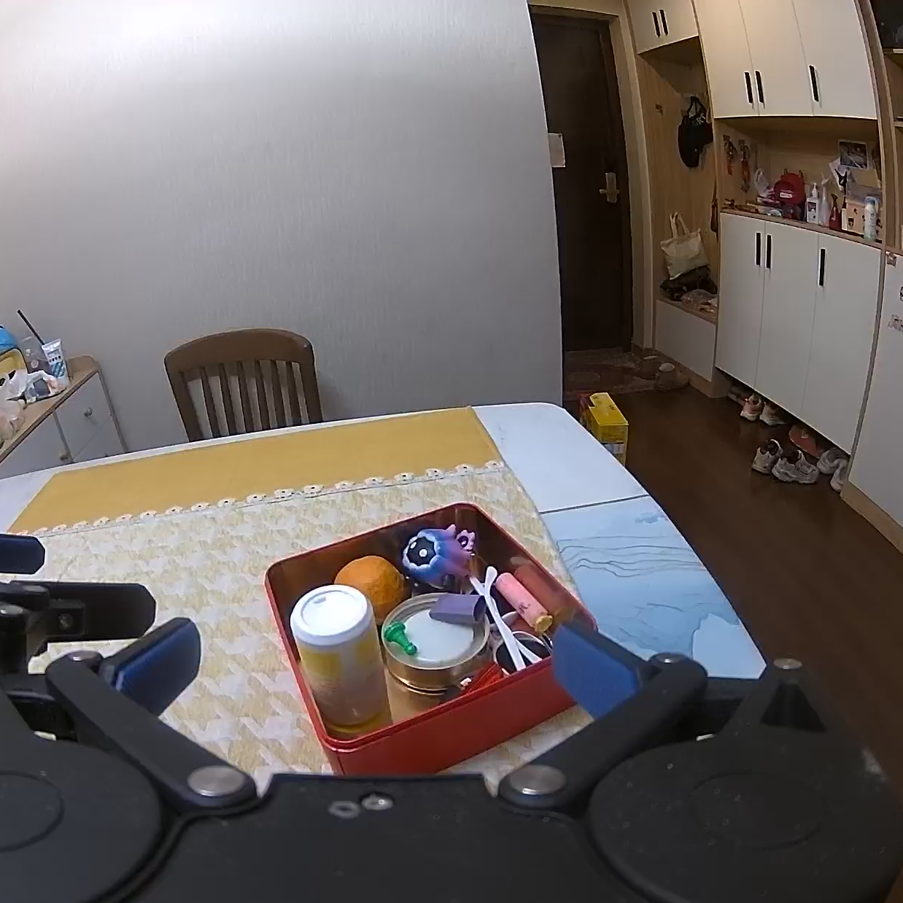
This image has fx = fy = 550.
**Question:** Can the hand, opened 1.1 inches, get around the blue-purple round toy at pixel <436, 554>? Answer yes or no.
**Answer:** no

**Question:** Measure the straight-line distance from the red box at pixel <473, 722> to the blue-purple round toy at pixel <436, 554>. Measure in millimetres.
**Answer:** 145

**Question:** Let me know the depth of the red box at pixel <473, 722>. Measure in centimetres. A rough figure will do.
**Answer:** 29

